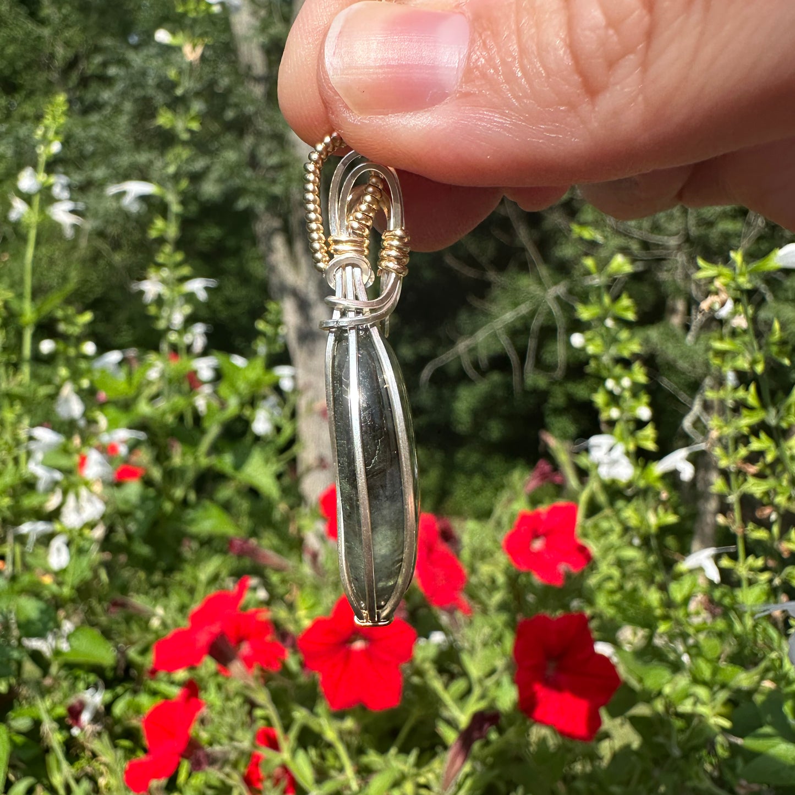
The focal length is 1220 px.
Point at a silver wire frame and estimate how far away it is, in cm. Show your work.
Position in the image: (353, 323)
Endpoints: (353, 152), (382, 623)
Size in pixels = √((382 - 353)² + (623 - 152)²) = 472 px
Actual size ≈ 4.9 cm
Depth = focal length × actual size / size in pixels = 1220 × 4.9 / 472 = 12.7 cm
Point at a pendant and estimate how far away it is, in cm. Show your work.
Position in the image: (367, 384)
Endpoints: (335, 133), (383, 623)
Size in pixels = √((383 - 335)² + (623 - 133)²) = 492 px
Actual size ≈ 5.1 cm
Depth = focal length × actual size / size in pixels = 1220 × 5.1 / 492 = 12.6 cm
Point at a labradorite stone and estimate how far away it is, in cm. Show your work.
Position in the image: (374, 462)
Endpoints: (362, 328), (379, 607)
Size in pixels = √((379 - 362)² + (607 - 328)²) = 280 px
Actual size ≈ 2.8 cm
Depth = focal length × actual size / size in pixels = 1220 × 2.8 / 280 = 12.2 cm
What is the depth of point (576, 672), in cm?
18.4
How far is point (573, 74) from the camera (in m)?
0.126
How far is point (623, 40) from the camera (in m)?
0.123
